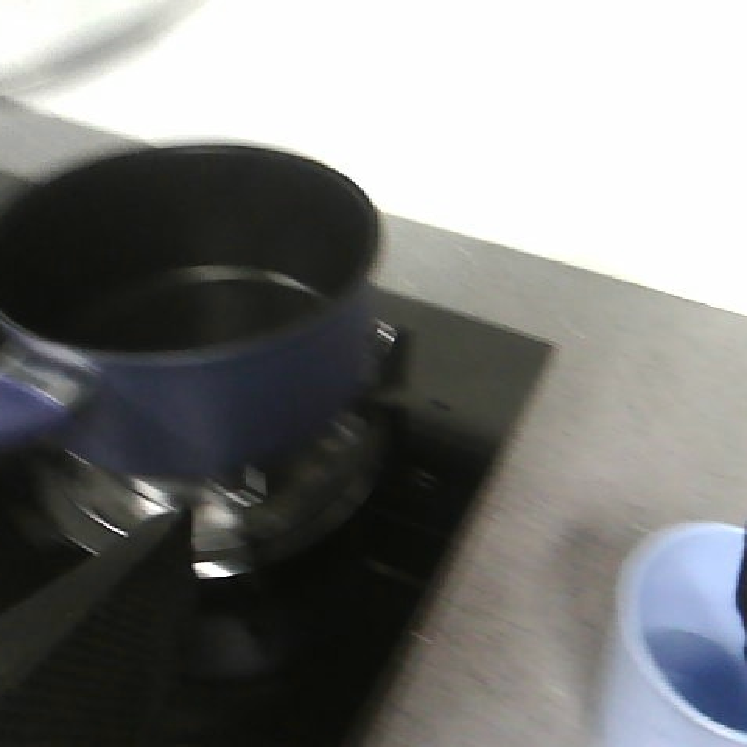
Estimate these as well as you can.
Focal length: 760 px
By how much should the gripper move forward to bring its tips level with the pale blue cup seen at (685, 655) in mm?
159 mm
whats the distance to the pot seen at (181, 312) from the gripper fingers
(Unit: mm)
329 mm
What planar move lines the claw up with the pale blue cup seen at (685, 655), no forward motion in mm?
88 mm to the right and 161 mm down
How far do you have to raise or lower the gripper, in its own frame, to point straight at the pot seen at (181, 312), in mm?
48 mm down
